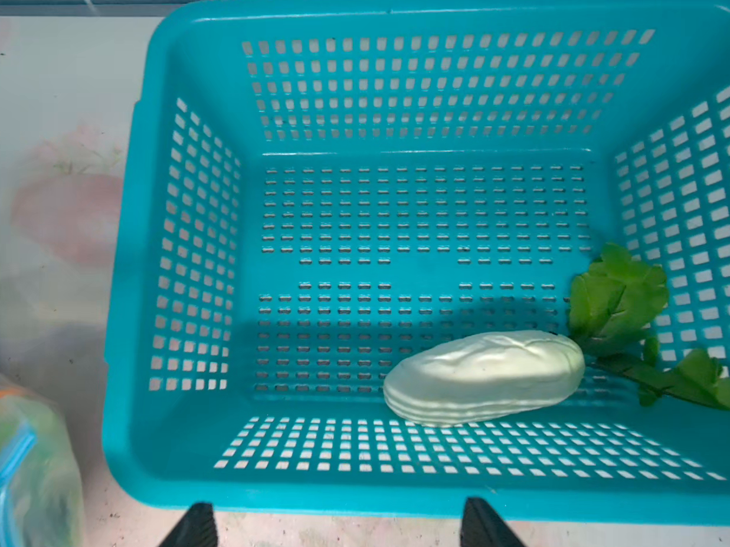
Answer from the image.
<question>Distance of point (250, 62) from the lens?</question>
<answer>264 mm</answer>
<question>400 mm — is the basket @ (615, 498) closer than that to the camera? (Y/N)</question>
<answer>Y</answer>
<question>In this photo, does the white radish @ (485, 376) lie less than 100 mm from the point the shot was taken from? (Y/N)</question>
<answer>N</answer>
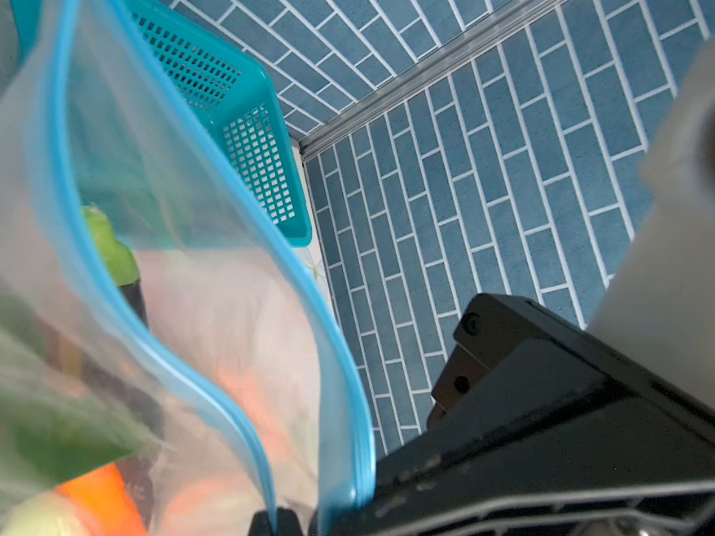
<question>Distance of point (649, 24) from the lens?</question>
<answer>668 mm</answer>
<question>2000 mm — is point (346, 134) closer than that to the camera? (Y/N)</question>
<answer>Y</answer>
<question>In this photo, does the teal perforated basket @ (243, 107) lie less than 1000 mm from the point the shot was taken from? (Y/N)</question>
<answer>Y</answer>
